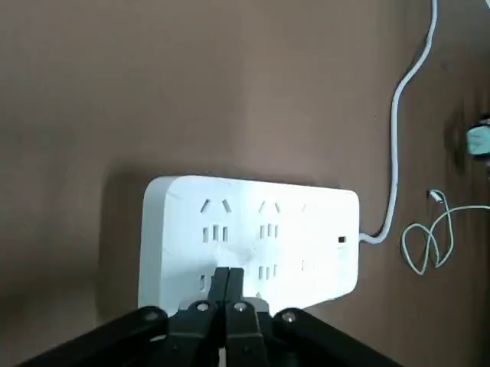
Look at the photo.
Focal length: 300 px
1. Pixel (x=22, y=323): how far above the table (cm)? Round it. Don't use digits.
Zero centimetres
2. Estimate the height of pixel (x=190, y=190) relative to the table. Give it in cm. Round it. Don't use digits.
Three centimetres
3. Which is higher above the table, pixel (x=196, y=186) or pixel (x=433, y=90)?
Pixel (x=196, y=186)
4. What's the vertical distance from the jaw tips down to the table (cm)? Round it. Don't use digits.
Three centimetres
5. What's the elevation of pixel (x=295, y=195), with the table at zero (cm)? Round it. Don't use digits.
Three centimetres
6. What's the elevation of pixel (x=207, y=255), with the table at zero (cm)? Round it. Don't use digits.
Three centimetres
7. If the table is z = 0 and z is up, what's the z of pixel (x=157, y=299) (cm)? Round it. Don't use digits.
Three centimetres
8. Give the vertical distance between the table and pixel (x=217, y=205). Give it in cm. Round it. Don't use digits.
Three centimetres
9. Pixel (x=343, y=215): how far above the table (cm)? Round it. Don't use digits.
Three centimetres
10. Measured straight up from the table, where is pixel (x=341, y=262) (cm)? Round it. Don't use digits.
Three centimetres
